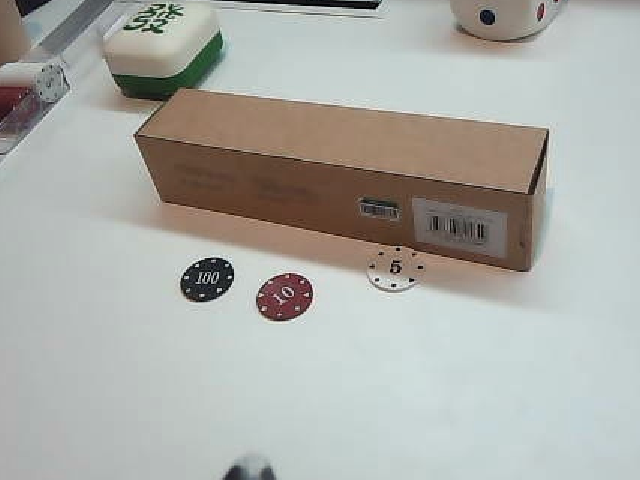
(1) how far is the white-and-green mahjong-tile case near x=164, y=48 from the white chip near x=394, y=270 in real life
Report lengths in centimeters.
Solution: ~31.8 cm
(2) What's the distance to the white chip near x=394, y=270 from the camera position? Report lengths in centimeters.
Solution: ~45.7 cm
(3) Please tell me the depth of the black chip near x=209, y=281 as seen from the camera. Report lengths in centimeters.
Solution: ~48.2 cm
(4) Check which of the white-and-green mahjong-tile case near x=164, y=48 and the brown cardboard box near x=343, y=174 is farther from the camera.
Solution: The white-and-green mahjong-tile case
